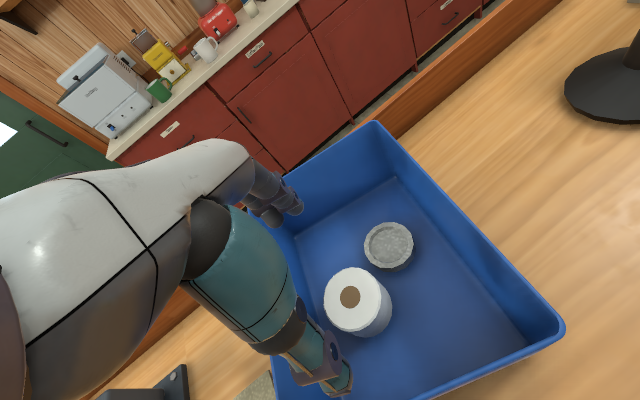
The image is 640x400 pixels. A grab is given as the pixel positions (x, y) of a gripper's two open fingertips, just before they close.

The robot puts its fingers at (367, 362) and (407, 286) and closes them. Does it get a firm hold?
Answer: No

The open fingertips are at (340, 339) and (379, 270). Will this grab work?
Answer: Yes

